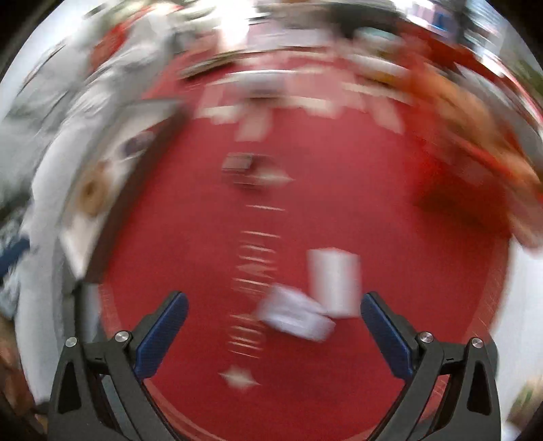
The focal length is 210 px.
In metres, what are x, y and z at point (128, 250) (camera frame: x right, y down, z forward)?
(-0.175, 0.023, 0.208)

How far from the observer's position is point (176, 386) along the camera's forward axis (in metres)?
0.154

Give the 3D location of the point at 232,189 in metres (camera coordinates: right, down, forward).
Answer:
(-0.040, -0.042, 0.199)

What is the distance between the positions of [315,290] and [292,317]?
0.101 ft

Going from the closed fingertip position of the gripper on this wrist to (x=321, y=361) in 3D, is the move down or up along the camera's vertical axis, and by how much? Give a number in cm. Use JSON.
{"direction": "down", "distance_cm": 6.8}

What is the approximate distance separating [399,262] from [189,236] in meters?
0.194

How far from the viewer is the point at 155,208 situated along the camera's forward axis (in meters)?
0.214

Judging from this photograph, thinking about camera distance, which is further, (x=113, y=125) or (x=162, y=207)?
(x=113, y=125)

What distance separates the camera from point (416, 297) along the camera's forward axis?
0.140m

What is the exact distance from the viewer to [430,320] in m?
0.131

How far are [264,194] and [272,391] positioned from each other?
179mm

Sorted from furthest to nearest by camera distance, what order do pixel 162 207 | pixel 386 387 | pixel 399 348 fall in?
pixel 162 207 > pixel 386 387 > pixel 399 348

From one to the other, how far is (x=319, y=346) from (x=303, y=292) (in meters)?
0.047

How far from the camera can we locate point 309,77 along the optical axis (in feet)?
0.757

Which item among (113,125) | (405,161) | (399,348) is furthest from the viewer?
(113,125)

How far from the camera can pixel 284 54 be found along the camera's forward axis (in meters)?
0.262

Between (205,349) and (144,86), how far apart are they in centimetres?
141.5

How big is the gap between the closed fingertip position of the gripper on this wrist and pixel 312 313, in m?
0.037

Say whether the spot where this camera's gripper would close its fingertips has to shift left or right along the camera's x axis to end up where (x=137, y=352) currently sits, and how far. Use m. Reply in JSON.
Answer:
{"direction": "left", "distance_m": 0.053}

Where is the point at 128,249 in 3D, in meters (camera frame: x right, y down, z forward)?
(-0.176, 0.021, 0.208)

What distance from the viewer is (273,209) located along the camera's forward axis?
0.185 meters

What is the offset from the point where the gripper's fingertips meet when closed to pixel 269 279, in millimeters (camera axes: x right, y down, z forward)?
(-5, 2, 40)

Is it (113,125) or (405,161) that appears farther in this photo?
(113,125)

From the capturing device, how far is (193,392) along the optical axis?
0.493 ft

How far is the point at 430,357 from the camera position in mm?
50

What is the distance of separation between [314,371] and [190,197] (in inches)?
8.05

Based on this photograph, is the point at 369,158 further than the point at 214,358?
Yes
